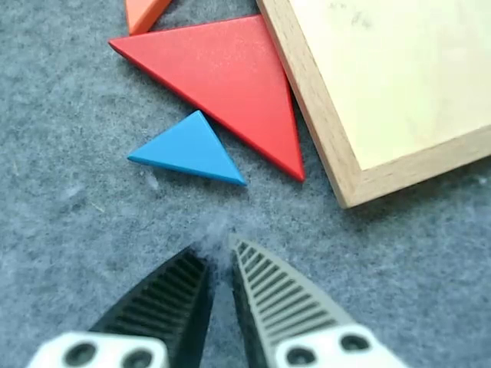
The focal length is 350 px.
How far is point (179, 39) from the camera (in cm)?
13.7
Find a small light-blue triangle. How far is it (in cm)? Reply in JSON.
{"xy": [188, 149], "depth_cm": 13.2}
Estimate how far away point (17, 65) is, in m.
0.15
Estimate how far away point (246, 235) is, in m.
0.14
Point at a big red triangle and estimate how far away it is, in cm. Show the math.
Pixel: (231, 77)
Edges: (204, 113), (265, 27)
Apparent size = sqrt((265 - 204)^2 + (113 - 27)^2) = 105 px
Real size: about 4.1 cm
Distance = focal length * real size / apparent size = 350 * 4.1 / 105 = 13.7 cm
